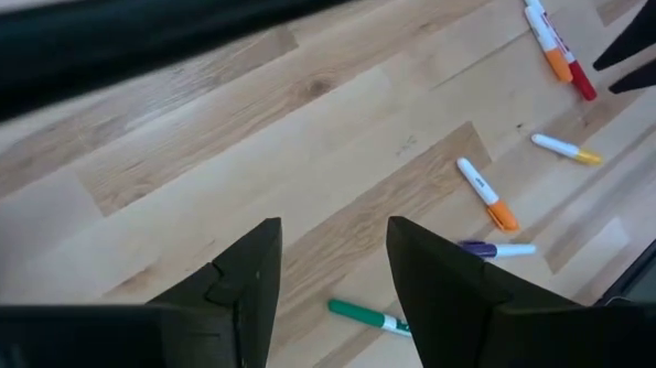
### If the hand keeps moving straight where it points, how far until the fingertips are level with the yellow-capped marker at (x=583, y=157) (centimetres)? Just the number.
24.8

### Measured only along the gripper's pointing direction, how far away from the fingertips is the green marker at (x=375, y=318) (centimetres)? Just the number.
12.9

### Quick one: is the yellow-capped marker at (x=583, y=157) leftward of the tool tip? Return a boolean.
false

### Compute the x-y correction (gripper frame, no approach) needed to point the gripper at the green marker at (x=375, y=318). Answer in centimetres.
right: 4.5, down: 15.0

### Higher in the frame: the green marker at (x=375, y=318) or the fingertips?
the fingertips

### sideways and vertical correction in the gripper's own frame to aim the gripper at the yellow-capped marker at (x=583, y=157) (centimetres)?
right: 27.2, down: 5.2

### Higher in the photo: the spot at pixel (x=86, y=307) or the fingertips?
the fingertips

